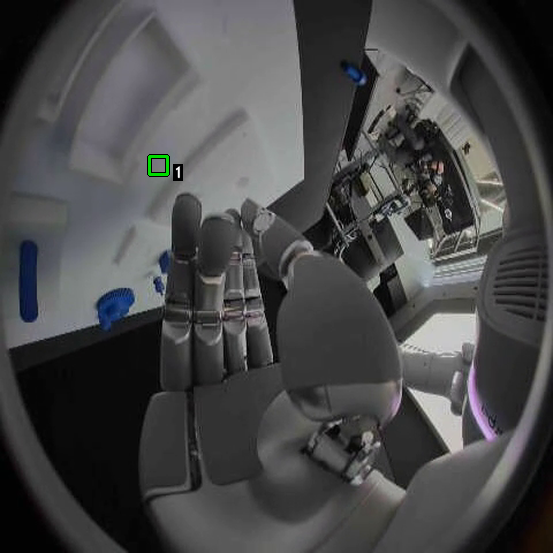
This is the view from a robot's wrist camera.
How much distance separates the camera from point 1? 8.2 centimetres
